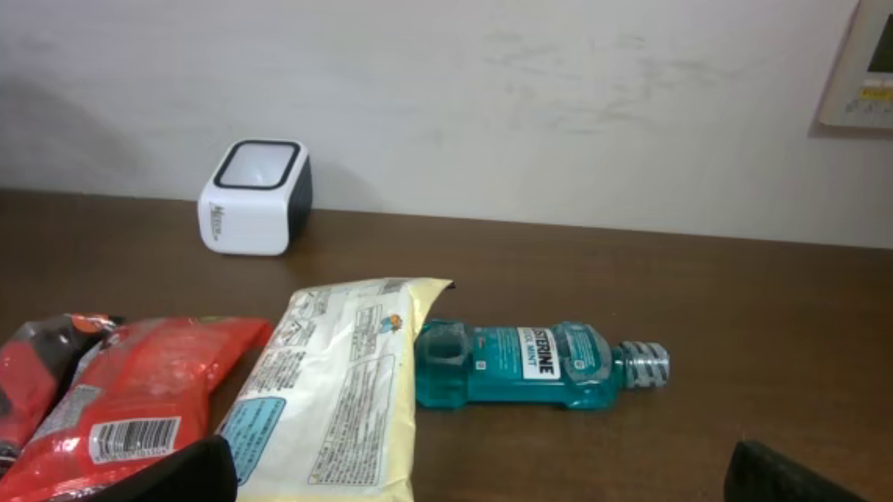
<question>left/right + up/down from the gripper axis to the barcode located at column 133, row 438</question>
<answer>left by 18.3 cm, down by 11.6 cm</answer>
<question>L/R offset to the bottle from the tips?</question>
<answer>right by 3.9 cm</answer>
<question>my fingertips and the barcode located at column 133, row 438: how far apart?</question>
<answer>25.5 cm</answer>
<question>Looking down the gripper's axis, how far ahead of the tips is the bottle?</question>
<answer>20.8 cm</answer>
